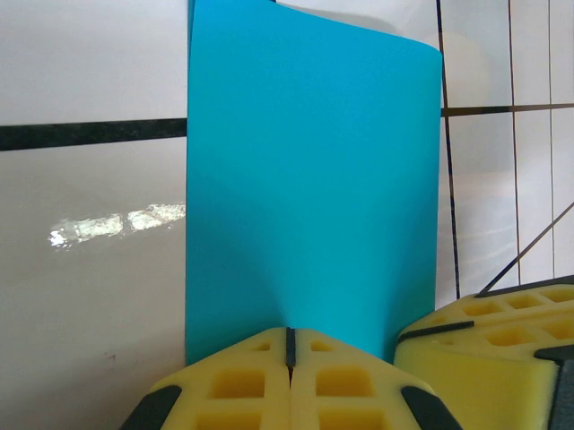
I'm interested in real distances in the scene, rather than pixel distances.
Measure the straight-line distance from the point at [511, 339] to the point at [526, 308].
Best guess: 0.015 m.
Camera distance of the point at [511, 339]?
About 0.094 m.
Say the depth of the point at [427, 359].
0.096 m or so.
